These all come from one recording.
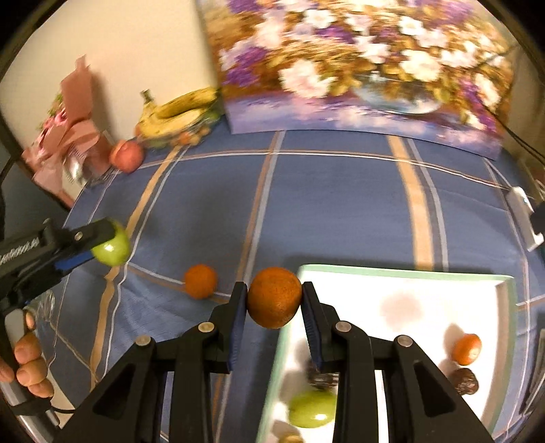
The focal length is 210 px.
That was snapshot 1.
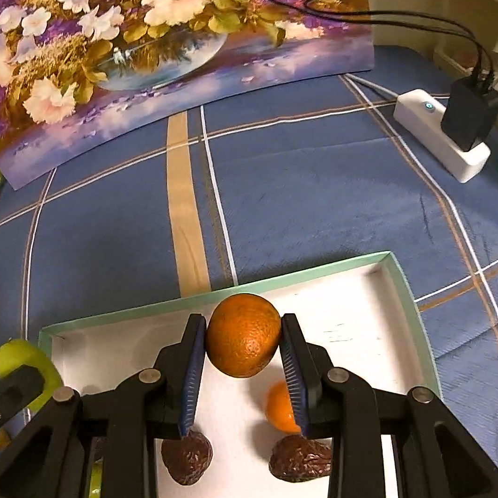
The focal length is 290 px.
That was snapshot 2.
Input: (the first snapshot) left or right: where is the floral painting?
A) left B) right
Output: B) right
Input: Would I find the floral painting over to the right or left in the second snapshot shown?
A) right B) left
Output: B) left
